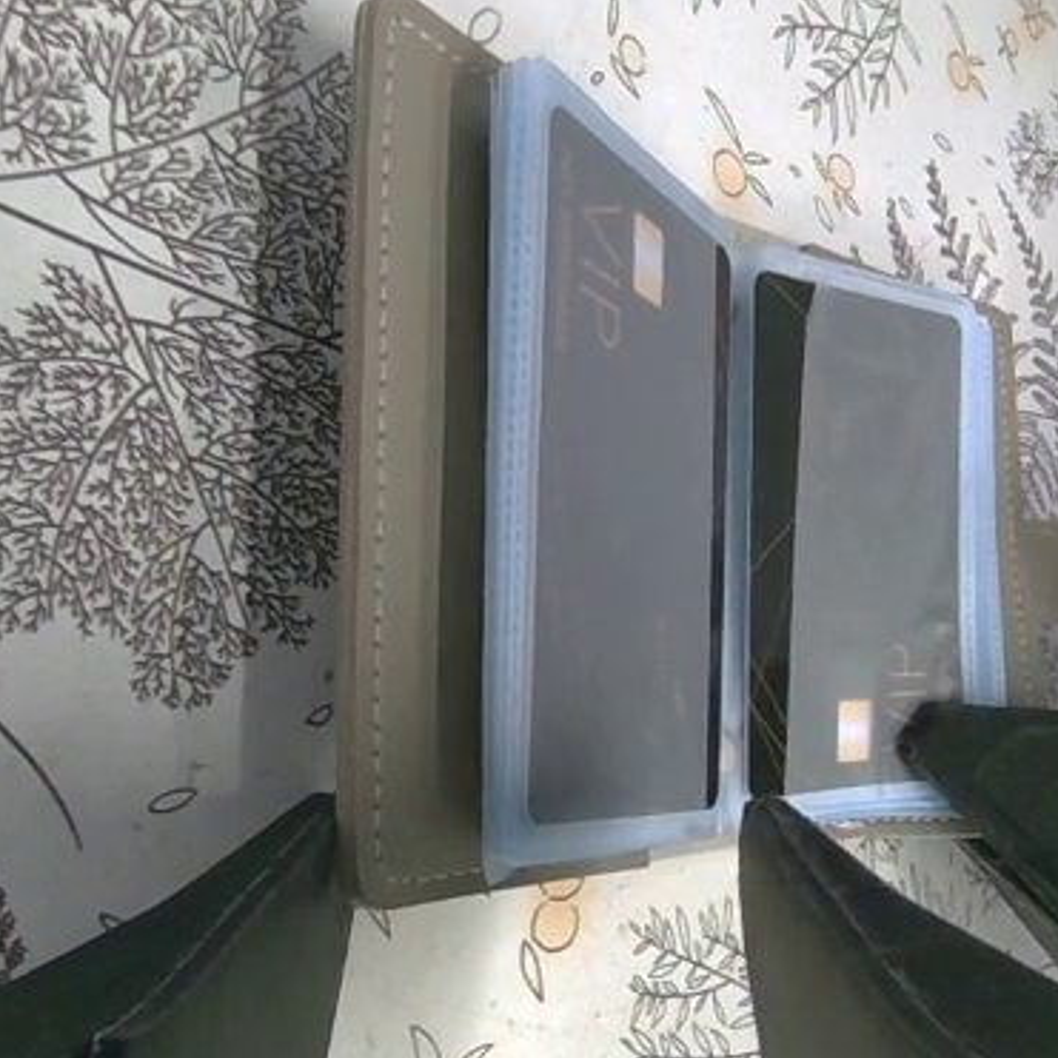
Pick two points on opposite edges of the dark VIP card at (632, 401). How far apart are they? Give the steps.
Physical size ≈ 8.6 cm
Endpoints: (621, 816), (639, 175)
Size in the image = √((639 - 621)² + (816 - 175)²) = 641 px
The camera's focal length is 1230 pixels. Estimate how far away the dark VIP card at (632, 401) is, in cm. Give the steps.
Distance from the camera = focal length · physical size / size in the image = 1230 · 8.6 / 641 = 16.5 cm
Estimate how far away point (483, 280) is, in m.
0.150
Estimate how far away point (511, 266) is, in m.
0.144
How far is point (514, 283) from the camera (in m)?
0.144
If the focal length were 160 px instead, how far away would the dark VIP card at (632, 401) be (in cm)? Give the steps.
Distance from the camera = focal length · physical size / size in the image = 160 · 8.6 / 641 = 2.1 cm
